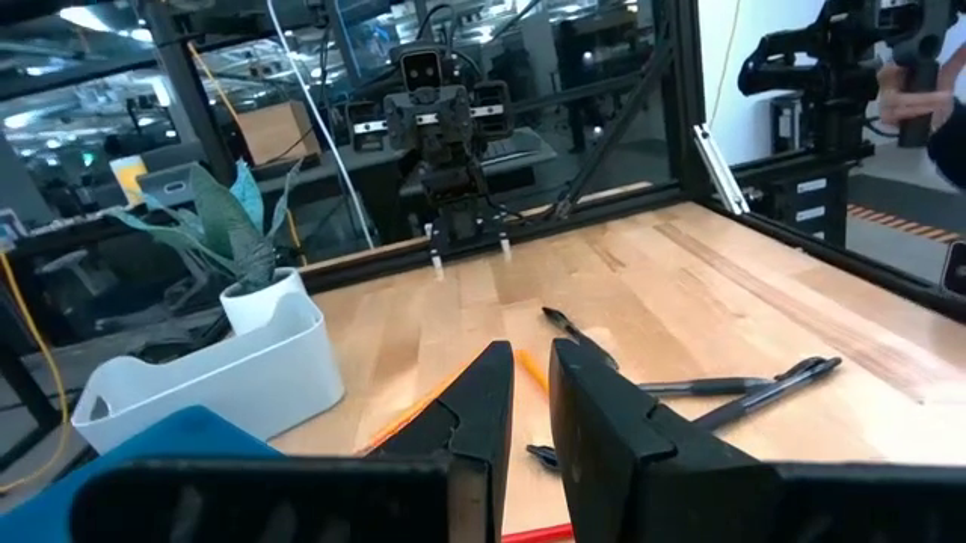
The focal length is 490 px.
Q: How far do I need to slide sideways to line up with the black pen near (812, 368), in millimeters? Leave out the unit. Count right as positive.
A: 214
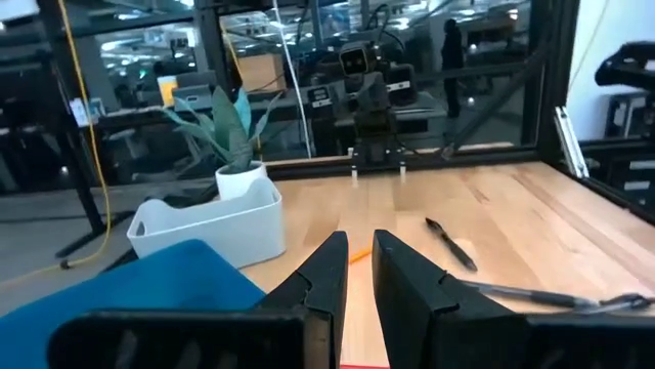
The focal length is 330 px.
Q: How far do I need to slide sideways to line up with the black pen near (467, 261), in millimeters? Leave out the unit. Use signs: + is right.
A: 152
